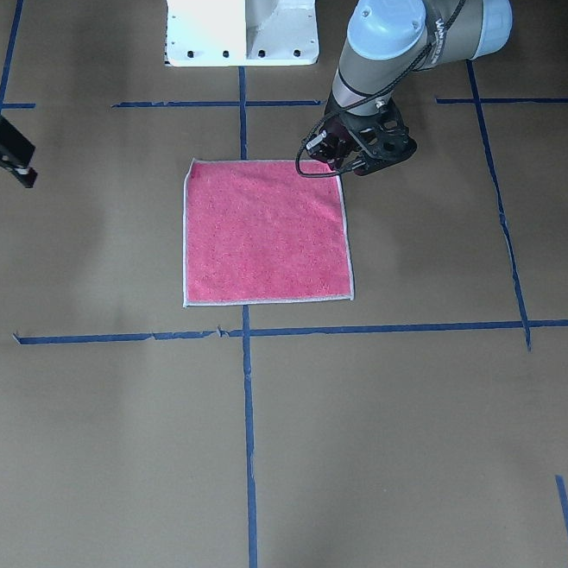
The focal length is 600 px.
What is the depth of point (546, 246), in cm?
91.5
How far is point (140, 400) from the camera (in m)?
0.791
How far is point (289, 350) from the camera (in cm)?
82.8
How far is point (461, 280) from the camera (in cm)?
88.1
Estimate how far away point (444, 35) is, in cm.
66.1
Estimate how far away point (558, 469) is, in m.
0.779
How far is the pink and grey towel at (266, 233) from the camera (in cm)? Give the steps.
Endpoints: (183, 233), (349, 233)
Physical span ≈ 24.9 cm
Apparent span = 349 - 183 = 166 px
Distance = focal length · physical span / apparent span = 600 · 24.9 / 166 = 90.0 cm
